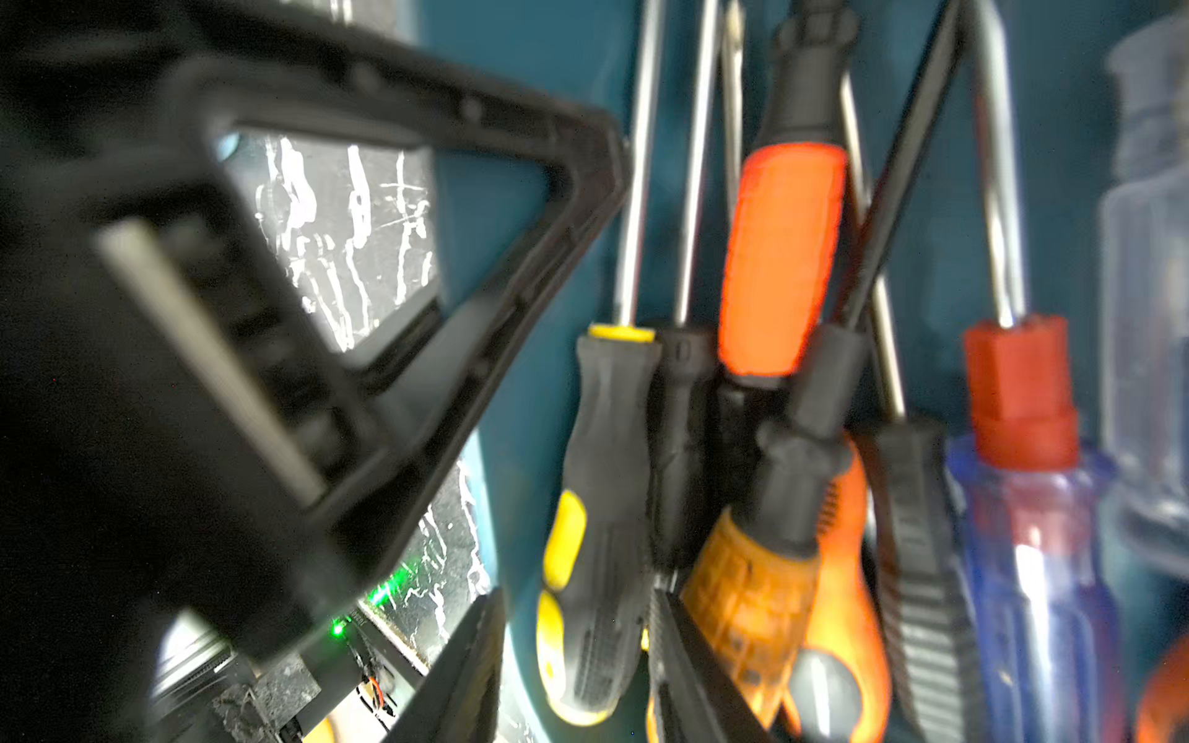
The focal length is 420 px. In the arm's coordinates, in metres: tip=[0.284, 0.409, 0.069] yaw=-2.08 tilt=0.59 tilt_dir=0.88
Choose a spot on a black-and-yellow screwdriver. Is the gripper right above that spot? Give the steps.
Black-and-yellow screwdriver: at (598, 516)
Where the gripper would land: (581, 613)
Offset right in the picture ≈ 0.003 m
Offset up in the picture ≈ 0.026 m
Picture right, in the arm's axes = (cos(yaw), sin(yaw)) = (cos(-2.08), sin(-2.08)) = (-0.487, -0.873)
Picture up, in the arm's axes = (-sin(yaw), cos(yaw)) = (0.873, -0.487)
Move = offset right · picture right + offset up · picture up = 0.003 · (-0.487, -0.873) + 0.026 · (0.873, -0.487) = (0.021, -0.015) m
Target = tip + move = (0.284, 0.409) + (0.021, -0.015) = (0.305, 0.394) m
Distance to move = √(0.021² + (-0.015)²) = 0.026 m
Lined up (within 0.02 m)? 0.026 ≥ 0.02, so no
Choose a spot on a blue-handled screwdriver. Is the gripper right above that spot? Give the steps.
Blue-handled screwdriver: at (1028, 547)
Where the gripper would land: (581, 613)
Offset right in the picture ≈ 0.072 m
Offset up in the picture ≈ 0.030 m
Picture right, in the arm's axes = (cos(yaw), sin(yaw)) = (cos(-2.08), sin(-2.08)) = (-0.487, -0.873)
Picture up, in the arm's axes = (-sin(yaw), cos(yaw)) = (0.873, -0.487)
Move = offset right · picture right + offset up · picture up = 0.072 · (-0.487, -0.873) + 0.030 · (0.873, -0.487) = (-0.009, -0.077) m
Target = tip + move = (0.284, 0.409) + (-0.009, -0.077) = (0.275, 0.332) m
Distance to move = √((-0.009)² + (-0.077)²) = 0.078 m
Lined up (within 0.02 m)? 0.078 ≥ 0.02, so no
